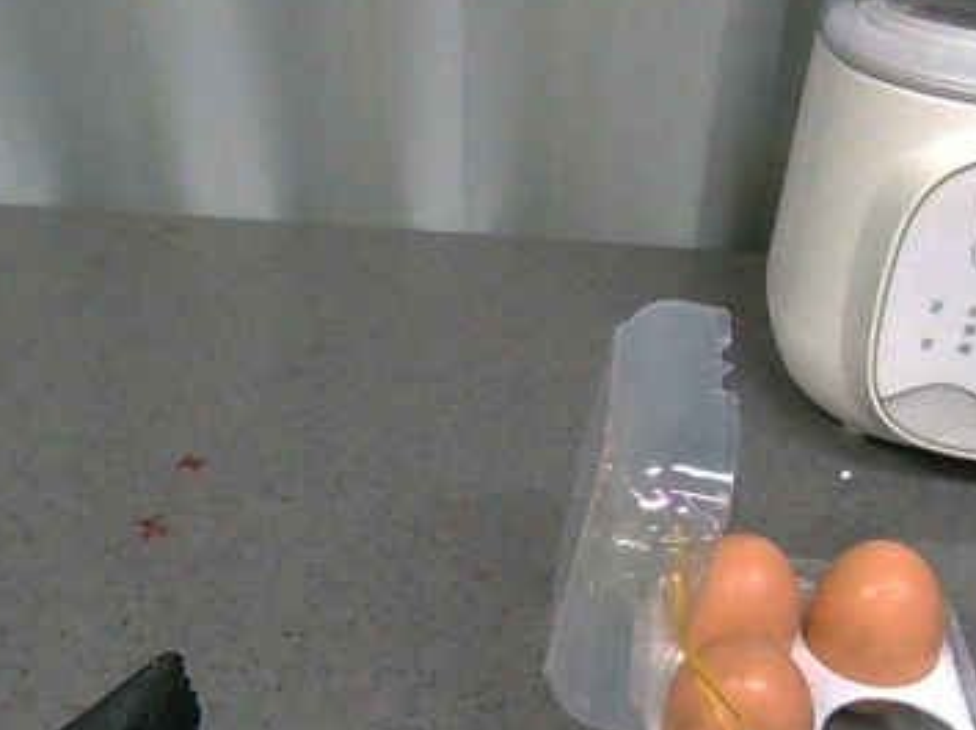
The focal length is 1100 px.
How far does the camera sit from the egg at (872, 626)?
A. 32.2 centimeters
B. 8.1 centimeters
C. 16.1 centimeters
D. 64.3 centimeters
A
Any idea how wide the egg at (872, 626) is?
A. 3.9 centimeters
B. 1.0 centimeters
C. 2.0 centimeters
A
